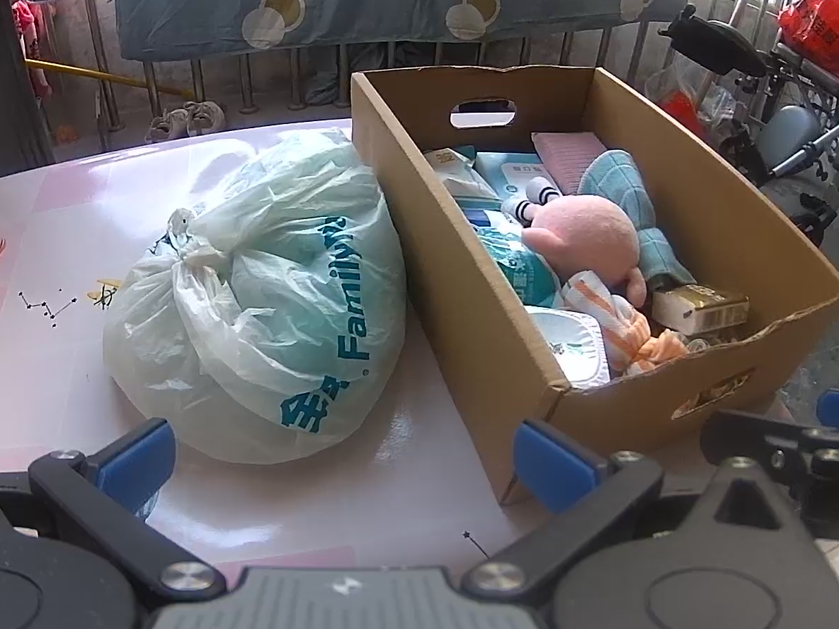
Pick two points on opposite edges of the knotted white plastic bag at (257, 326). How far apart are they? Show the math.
Real size: about 22.2 cm
Edges: (138, 411), (394, 230)
Size in pixels = sqrt((394 - 138)^2 + (411 - 230)^2) = 314 px
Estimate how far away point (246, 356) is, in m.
0.311
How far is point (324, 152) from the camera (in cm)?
39.3
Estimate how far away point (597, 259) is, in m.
0.375
